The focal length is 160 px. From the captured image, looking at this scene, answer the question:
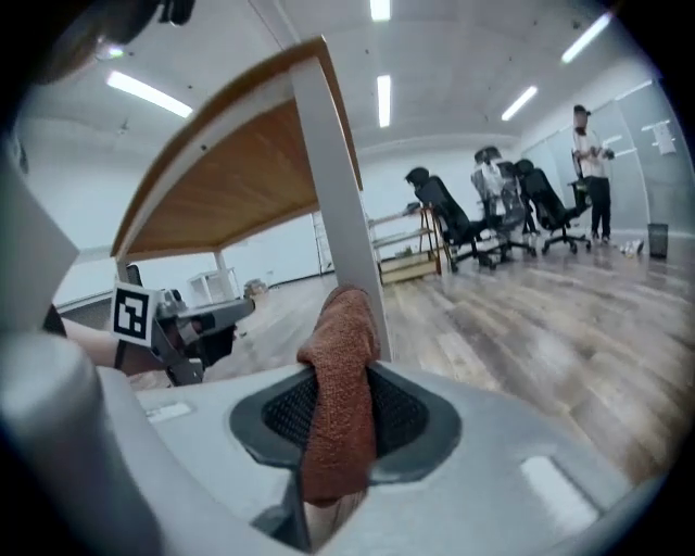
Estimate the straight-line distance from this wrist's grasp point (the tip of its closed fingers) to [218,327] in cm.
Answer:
17.4

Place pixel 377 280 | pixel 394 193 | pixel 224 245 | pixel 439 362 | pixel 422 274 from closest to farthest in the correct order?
pixel 377 280 < pixel 439 362 < pixel 224 245 < pixel 422 274 < pixel 394 193

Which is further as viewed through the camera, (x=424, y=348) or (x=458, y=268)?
(x=458, y=268)

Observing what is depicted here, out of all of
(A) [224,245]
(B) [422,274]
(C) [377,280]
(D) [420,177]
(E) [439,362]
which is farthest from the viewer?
(B) [422,274]

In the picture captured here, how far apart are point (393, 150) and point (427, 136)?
3.020 feet

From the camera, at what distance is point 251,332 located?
1.159 m

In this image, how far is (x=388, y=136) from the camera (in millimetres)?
3161

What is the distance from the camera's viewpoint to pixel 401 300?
45.66 inches

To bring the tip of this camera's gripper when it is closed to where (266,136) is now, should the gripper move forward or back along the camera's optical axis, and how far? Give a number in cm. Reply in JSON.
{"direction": "forward", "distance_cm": 19.5}

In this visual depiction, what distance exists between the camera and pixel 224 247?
3.385 ft

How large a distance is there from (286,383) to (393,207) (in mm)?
4313

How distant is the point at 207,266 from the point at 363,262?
393.7cm

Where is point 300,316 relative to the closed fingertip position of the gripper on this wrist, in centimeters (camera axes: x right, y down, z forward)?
(-41.0, 25.6, 122.6)

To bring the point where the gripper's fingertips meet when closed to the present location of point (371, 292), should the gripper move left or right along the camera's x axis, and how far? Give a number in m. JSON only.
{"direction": "right", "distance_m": 0.034}

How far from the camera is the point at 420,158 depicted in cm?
350.2

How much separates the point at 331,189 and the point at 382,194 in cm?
423.8

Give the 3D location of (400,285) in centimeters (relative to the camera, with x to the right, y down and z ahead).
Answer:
(49.5, 5.0, 157.2)

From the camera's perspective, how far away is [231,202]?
1.826ft

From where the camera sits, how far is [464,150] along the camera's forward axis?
3.242 metres

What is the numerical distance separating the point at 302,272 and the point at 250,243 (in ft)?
5.504

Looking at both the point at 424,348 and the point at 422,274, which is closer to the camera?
the point at 424,348

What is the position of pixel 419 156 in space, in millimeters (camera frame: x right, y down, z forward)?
(1826, -3218, 3503)

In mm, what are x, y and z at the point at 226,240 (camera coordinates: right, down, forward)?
(-890, -285, 1006)

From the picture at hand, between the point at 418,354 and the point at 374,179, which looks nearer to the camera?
the point at 418,354

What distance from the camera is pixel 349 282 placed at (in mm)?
201

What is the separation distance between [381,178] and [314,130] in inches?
172.78

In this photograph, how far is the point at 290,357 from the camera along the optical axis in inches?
28.19
